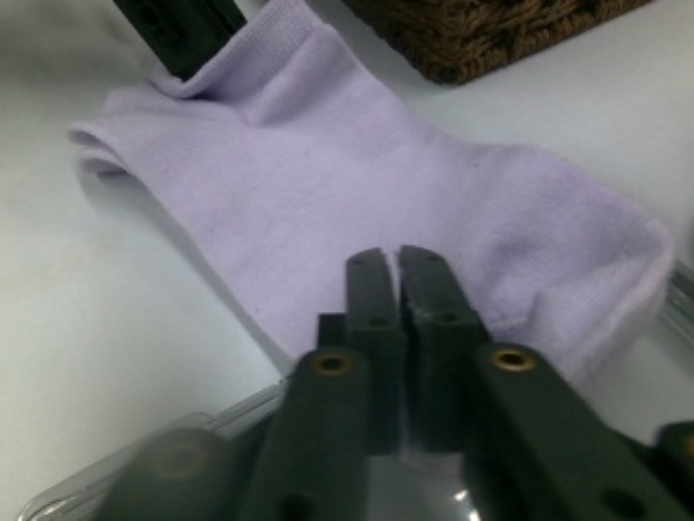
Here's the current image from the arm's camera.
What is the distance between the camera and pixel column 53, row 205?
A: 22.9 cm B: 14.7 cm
B
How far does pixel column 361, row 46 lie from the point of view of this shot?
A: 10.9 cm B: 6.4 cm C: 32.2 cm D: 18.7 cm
D
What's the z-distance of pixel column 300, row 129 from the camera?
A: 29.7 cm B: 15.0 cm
B
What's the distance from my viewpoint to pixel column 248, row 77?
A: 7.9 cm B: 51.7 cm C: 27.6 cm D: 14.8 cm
D
